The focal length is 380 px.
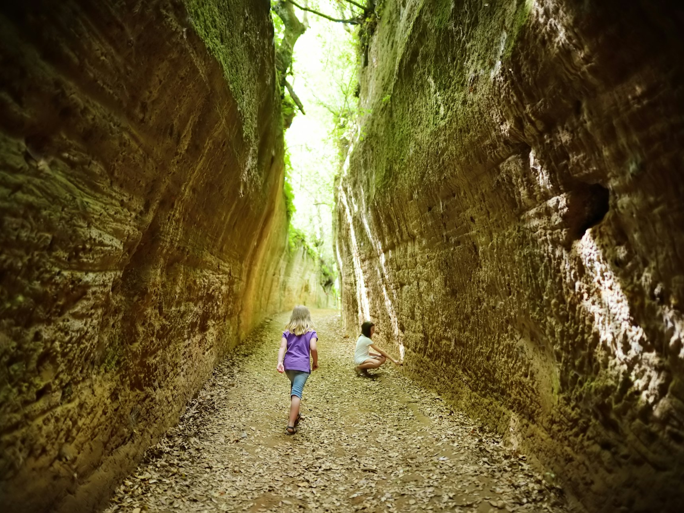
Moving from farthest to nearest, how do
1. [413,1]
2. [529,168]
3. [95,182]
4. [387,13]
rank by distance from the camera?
[387,13] → [413,1] → [529,168] → [95,182]

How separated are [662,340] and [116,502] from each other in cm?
484

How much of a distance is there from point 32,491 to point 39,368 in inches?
33.0

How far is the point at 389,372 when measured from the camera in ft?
30.2

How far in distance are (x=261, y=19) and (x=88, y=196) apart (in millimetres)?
5537

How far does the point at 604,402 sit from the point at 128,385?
4.75m

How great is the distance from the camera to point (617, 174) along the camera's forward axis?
3.07m

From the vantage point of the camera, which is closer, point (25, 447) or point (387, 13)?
point (25, 447)

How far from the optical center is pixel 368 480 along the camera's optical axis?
452 cm

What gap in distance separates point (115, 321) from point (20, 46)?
8.49 ft

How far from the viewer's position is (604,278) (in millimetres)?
3352

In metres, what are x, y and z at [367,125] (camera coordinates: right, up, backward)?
(0.67, 3.50, -10.30)

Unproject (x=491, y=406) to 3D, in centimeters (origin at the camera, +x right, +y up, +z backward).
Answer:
(202, -203, -523)

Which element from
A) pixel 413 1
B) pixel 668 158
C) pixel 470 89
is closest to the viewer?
pixel 668 158

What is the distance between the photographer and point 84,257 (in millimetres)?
3226

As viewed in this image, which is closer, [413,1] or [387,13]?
[413,1]

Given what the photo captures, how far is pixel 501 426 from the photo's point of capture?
4938 mm

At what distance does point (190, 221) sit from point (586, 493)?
563 cm

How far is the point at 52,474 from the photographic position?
2873mm

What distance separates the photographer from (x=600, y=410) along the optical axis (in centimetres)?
342

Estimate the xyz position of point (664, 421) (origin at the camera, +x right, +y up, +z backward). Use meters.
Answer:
(2.32, -1.18, -2.82)

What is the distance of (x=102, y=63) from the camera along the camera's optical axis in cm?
305
